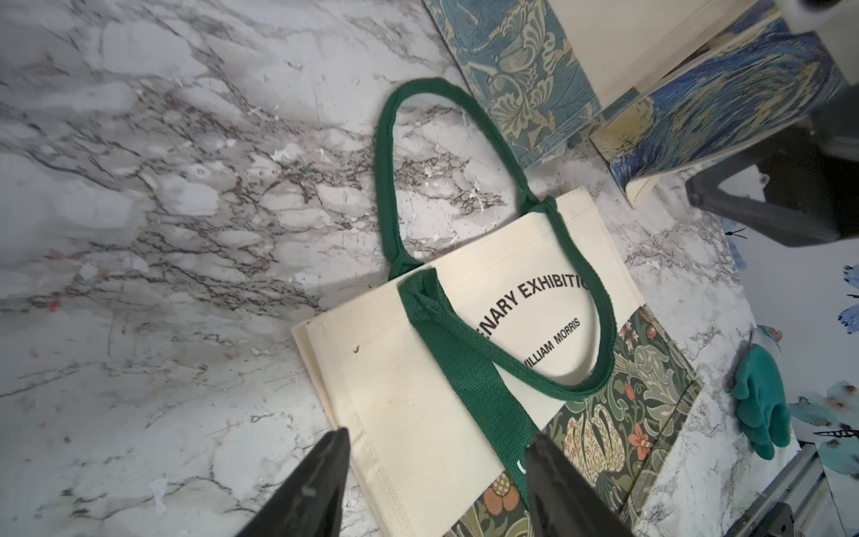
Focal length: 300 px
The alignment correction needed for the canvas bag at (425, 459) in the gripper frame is 6 mm to the left and 108 mm down.
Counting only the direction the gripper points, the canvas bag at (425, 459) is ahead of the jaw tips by 66 mm.
